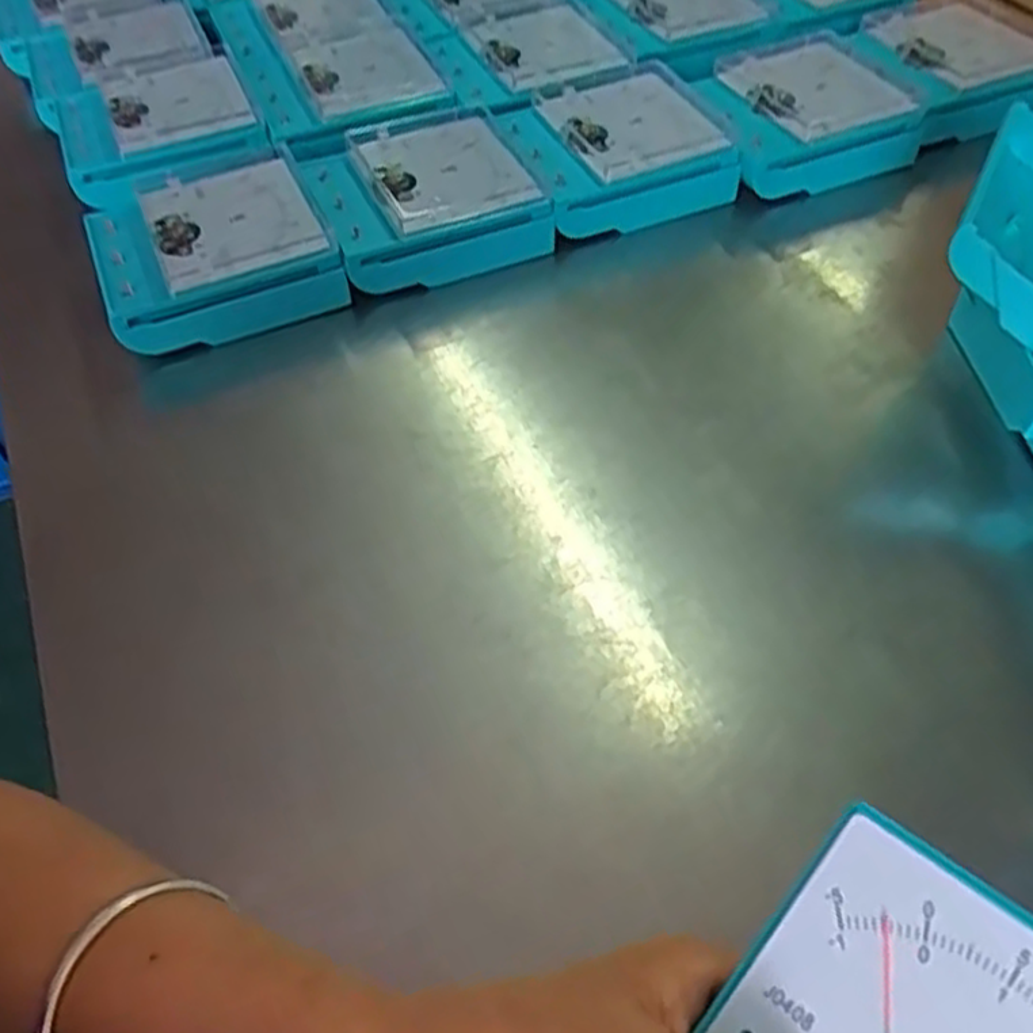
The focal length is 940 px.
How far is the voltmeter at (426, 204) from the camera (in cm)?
52.6
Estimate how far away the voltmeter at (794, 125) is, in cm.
56.5
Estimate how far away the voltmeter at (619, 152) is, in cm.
54.9
